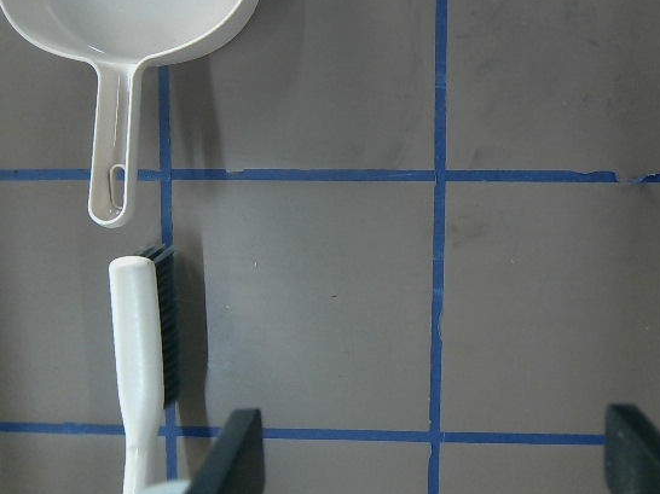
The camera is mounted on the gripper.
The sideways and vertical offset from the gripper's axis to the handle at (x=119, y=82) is 22.2 cm to the left and 13.6 cm up.
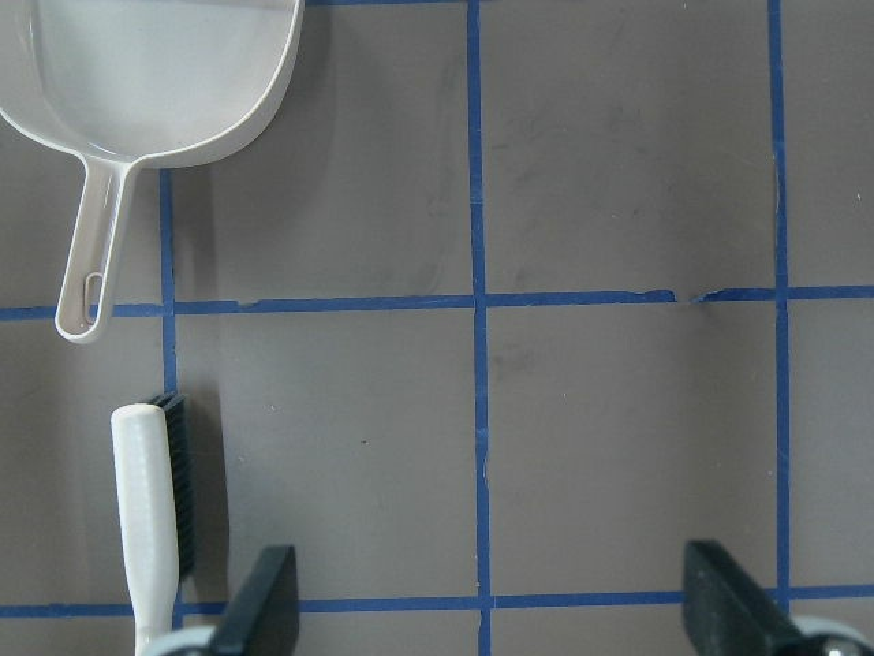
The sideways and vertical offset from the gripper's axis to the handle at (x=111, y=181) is 23.8 cm to the left and 13.3 cm up.
